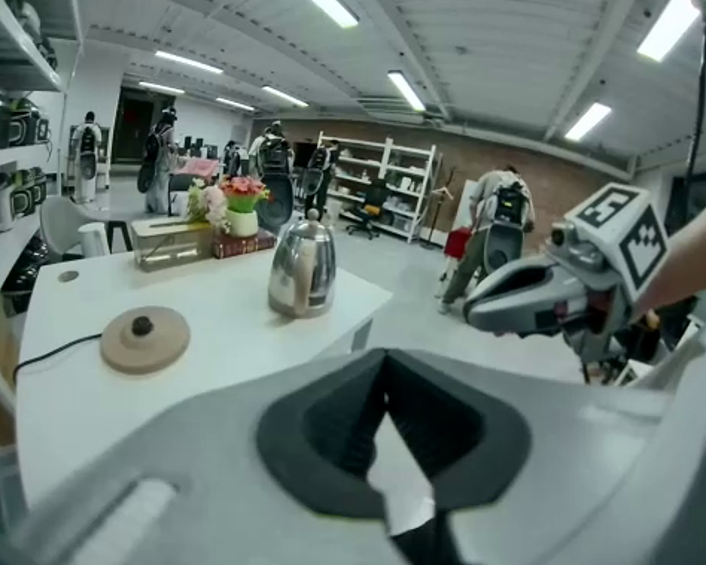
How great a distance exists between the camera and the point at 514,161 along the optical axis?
322.0cm

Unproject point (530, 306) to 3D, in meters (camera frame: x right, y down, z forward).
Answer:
(0.142, 0.025, 0.151)

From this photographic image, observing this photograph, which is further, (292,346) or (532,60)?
(532,60)

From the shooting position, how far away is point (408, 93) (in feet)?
8.276

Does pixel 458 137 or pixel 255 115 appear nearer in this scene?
pixel 458 137

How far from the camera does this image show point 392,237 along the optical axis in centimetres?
457.7

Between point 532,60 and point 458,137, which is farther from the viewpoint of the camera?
point 458,137

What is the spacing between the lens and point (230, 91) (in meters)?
4.143

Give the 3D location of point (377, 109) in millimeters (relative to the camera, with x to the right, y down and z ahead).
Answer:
(458, -3651, 3865)

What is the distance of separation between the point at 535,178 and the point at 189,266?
496.4cm

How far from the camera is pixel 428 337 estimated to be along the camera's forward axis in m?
1.883

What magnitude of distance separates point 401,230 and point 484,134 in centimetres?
257.2

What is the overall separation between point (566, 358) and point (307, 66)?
5394mm

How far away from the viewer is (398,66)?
7.707 ft

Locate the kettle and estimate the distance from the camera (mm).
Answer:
(303,269), 433 mm

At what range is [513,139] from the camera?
9.770 ft

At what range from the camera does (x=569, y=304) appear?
13.7cm

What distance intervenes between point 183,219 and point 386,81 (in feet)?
13.718
